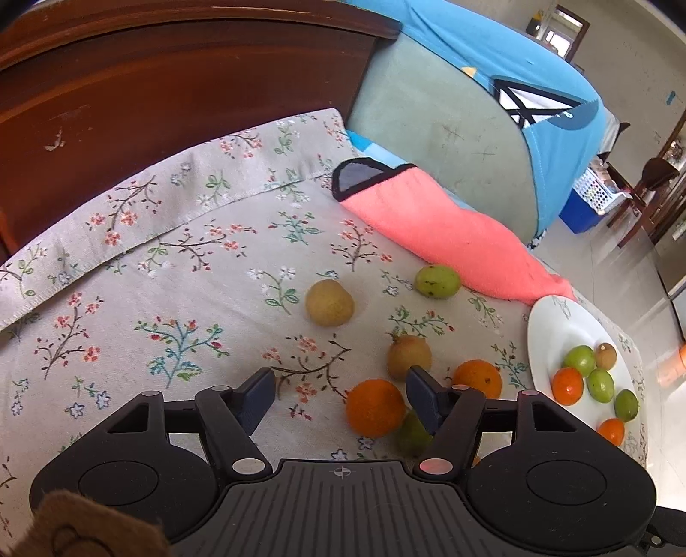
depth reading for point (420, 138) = 38.9 centimetres
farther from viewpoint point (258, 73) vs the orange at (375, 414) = point (258, 73)
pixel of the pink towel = (450, 240)
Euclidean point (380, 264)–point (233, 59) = 21.1 centimetres
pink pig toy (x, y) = pink pig toy not visible
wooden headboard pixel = (172, 99)
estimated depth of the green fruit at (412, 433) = 15.3 centimetres
